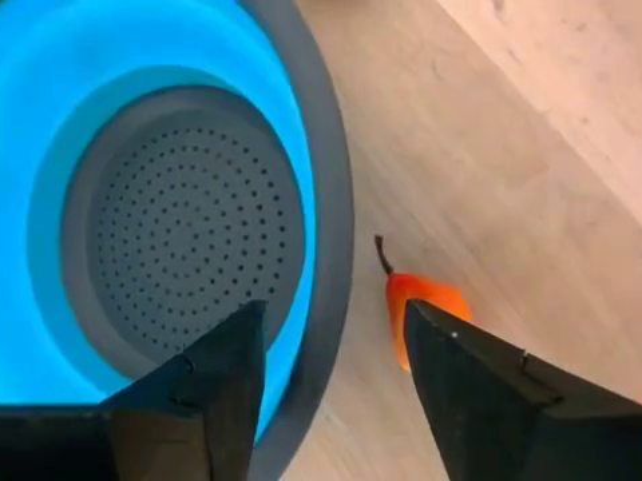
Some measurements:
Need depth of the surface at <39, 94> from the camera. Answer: 16.6 cm
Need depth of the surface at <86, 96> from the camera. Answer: 17.5 cm
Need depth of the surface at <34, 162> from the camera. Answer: 18.0 cm
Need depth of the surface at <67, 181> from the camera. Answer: 19.3 cm
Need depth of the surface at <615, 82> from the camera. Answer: 15.0 cm
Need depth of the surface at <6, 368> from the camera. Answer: 16.6 cm
